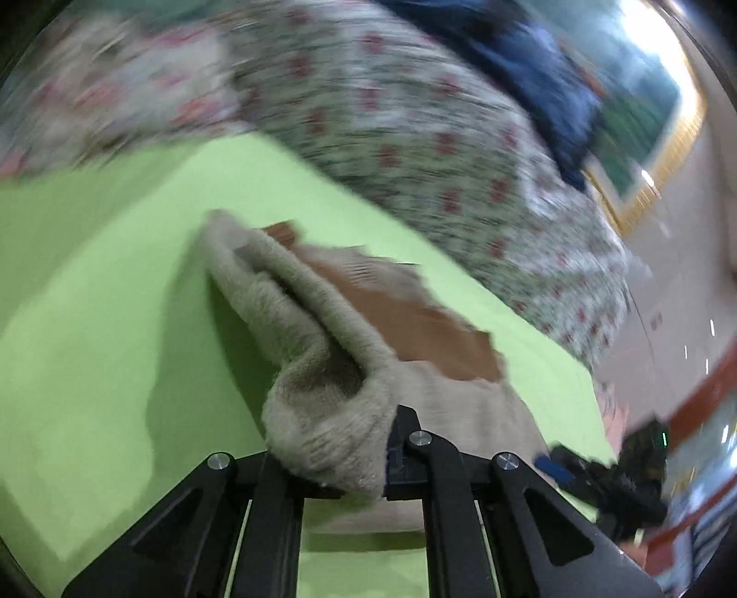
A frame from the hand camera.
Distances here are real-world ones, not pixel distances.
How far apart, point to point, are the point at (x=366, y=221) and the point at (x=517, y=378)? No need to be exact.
369mm

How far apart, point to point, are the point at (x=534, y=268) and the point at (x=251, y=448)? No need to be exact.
625mm

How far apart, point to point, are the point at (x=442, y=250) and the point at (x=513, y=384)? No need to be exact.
283mm

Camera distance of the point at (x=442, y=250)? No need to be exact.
534mm

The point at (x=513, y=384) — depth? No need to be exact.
418mm

